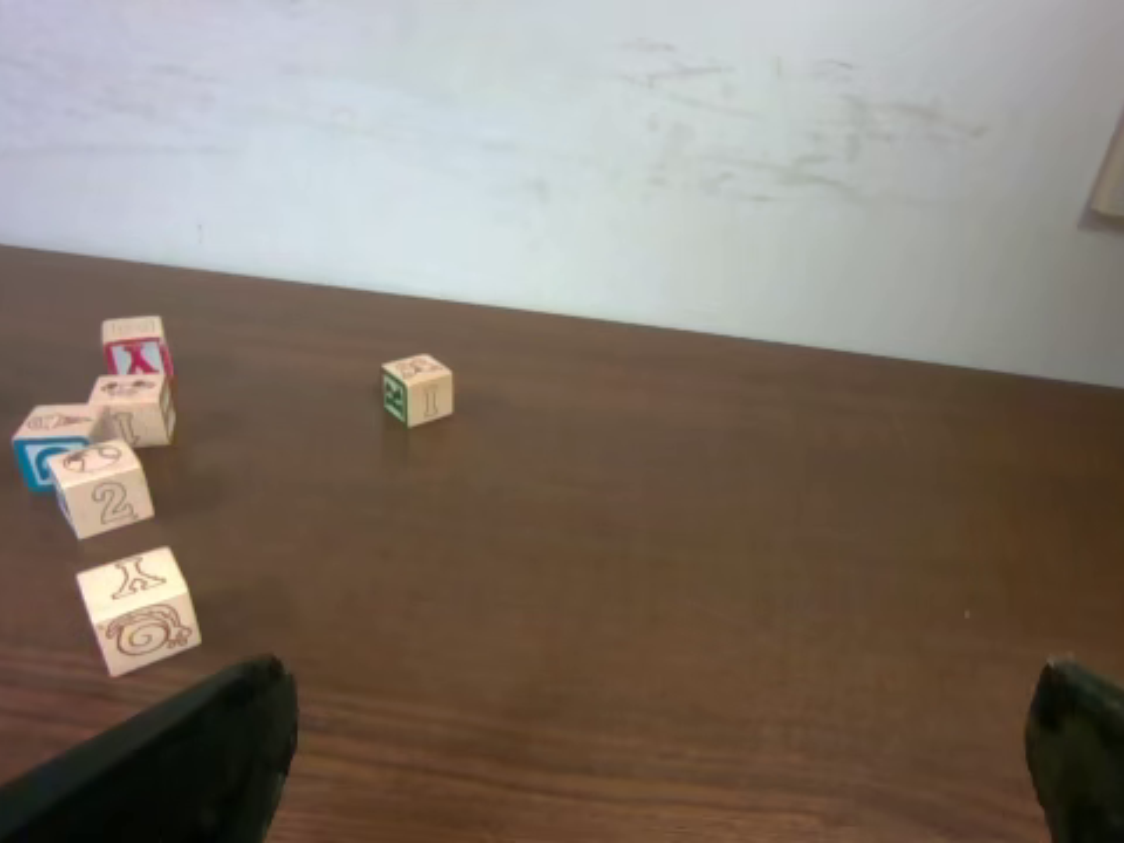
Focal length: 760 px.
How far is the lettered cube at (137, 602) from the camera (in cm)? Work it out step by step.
Actual span ≈ 3.8 cm
Edges: (124, 561), (156, 659)
Span in pixels = √((156 - 124)² + (659 - 561)²) = 103 px
Distance = focal length · actual span / span in pixels = 760 · 3.8 / 103 = 28.0 cm
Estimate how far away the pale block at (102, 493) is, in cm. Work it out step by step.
Actual span ≈ 3.7 cm
Edges: (90, 448), (112, 527)
Span in pixels = √((112 - 90)² + (527 - 448)²) = 82 px
Distance = focal length · actual span / span in pixels = 760 · 3.7 / 82 = 34.3 cm
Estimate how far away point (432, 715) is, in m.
0.280
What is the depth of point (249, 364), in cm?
48.8
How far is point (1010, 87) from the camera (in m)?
0.536
